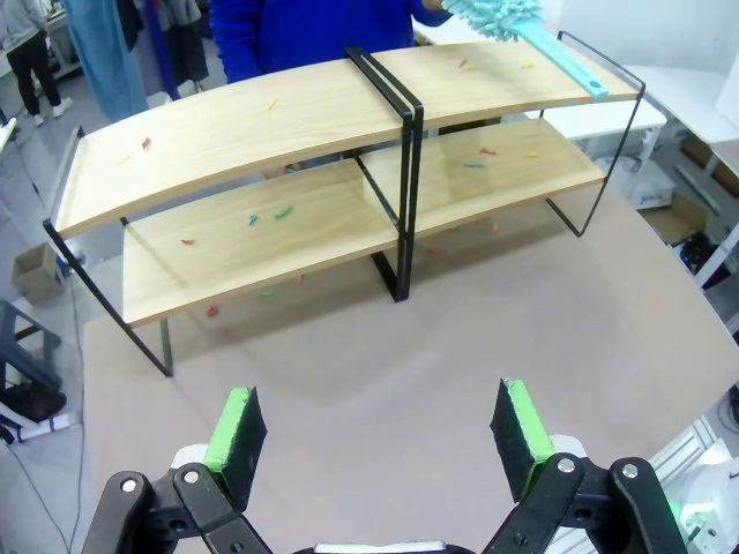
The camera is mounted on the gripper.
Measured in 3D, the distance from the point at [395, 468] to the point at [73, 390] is 162.6 centimeters.
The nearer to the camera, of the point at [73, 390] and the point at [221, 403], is the point at [221, 403].
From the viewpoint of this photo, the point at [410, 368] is 63.8 centimeters away.
